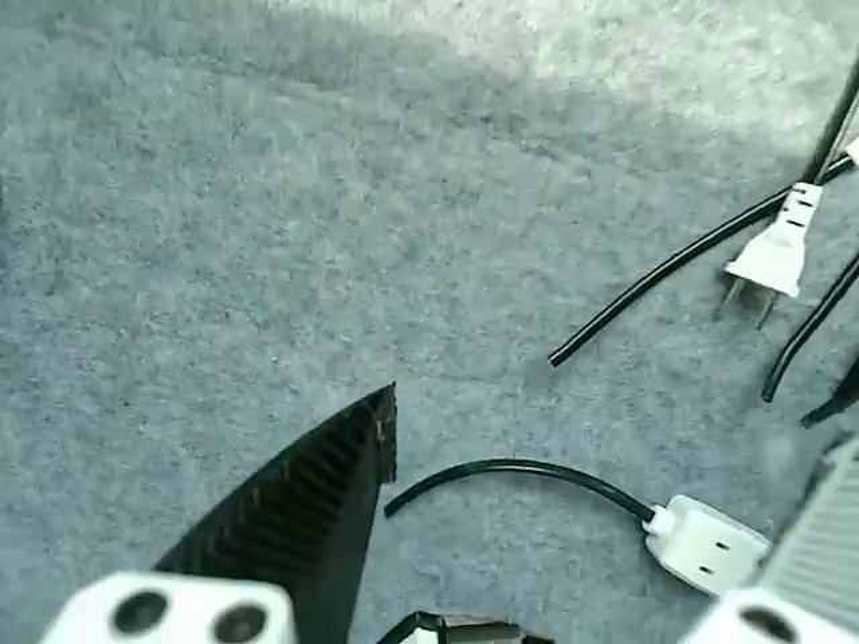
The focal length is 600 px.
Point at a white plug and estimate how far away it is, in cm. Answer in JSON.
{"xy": [695, 542], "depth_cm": 23.9}
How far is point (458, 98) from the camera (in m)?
0.211
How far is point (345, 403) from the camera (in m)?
0.244
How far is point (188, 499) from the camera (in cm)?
25.8
